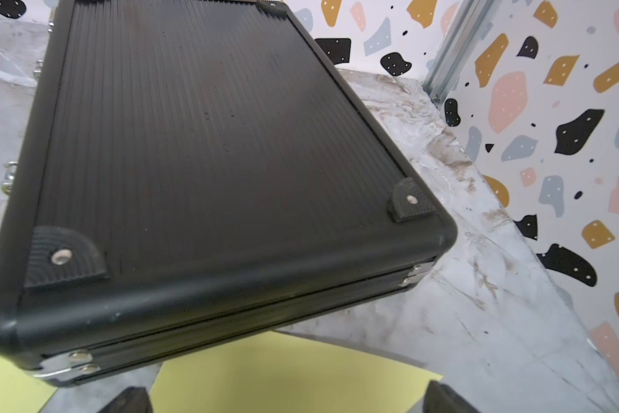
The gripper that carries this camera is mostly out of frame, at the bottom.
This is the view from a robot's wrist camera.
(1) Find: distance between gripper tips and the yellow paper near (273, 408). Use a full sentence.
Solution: Distance from the claw tips to the yellow paper near (273, 408) is estimated at 5.4 cm.
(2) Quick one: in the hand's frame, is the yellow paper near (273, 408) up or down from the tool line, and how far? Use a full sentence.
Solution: The TCP, moving up or down in the gripper's own frame to center on the yellow paper near (273, 408), needs to go 4.5 cm down.
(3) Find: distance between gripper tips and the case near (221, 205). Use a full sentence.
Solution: Distance from the claw tips to the case near (221, 205) is estimated at 7.9 cm.
